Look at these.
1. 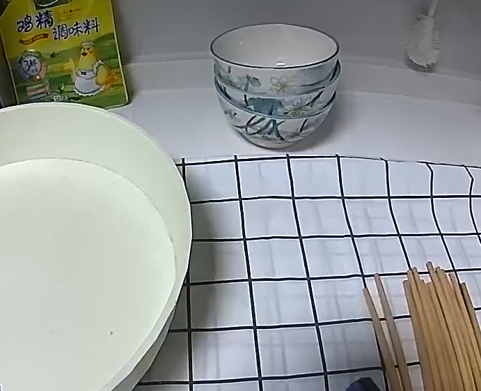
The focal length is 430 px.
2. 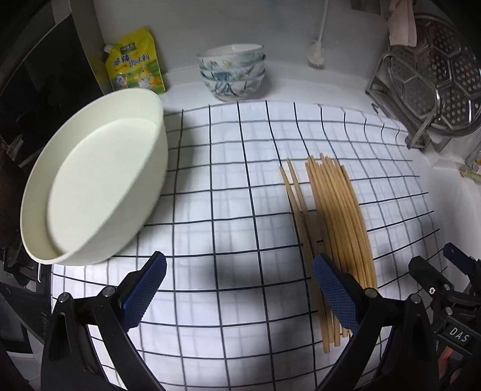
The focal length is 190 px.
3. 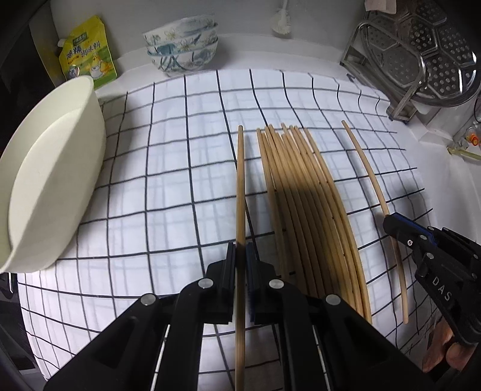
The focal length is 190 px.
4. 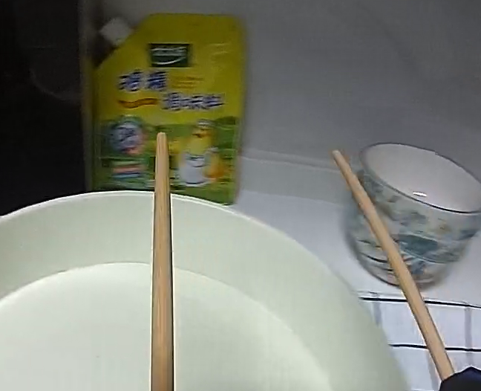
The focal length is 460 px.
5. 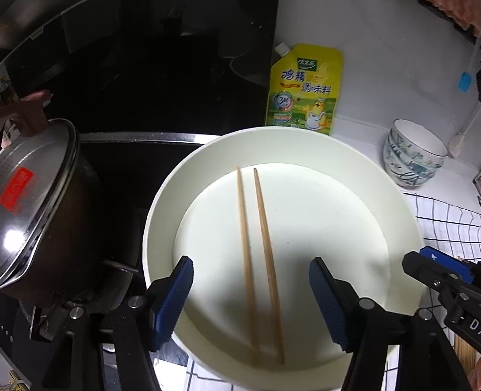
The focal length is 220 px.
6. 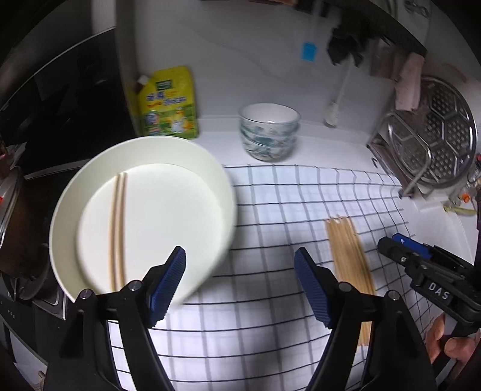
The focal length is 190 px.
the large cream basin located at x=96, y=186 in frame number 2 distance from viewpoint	8 inches
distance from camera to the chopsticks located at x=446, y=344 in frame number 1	12 inches
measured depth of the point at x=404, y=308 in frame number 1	12 inches
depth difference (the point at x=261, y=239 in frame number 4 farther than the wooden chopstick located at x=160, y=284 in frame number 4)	6 inches
